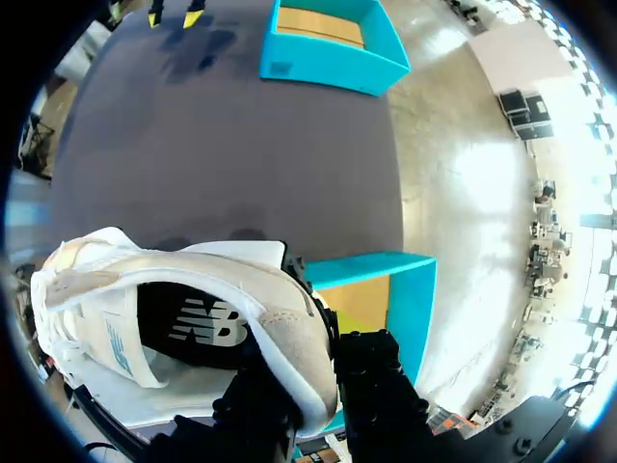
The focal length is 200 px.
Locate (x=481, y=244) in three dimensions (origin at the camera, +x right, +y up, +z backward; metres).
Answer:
(2.102, -0.097, -2.078)

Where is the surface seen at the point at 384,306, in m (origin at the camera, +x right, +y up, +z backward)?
(0.154, -0.172, -0.469)

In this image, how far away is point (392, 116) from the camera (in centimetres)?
138.1

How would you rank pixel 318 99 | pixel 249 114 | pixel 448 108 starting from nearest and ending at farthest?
1. pixel 249 114
2. pixel 318 99
3. pixel 448 108

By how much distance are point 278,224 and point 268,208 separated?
34mm

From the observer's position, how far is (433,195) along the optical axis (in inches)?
62.95

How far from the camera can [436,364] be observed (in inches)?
78.64

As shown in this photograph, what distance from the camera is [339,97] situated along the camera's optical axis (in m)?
0.39

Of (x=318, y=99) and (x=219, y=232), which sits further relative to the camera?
(x=318, y=99)

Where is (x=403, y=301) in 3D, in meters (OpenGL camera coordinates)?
(0.186, -0.147, -0.424)

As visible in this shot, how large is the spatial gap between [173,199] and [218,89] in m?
0.24

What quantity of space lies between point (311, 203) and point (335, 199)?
1.98 inches

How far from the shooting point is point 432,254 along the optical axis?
1657 mm

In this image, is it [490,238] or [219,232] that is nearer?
[219,232]

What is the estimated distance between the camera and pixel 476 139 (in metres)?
1.95

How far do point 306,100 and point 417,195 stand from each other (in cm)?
141.9

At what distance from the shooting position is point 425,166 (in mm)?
1545

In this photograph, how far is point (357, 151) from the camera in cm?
42.0

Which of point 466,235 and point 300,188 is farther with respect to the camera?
point 466,235

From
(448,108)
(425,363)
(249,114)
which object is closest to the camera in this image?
(249,114)

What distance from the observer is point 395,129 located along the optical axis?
139.6 cm

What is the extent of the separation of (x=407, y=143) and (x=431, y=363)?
99.13 inches

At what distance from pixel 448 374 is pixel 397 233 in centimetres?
339.6
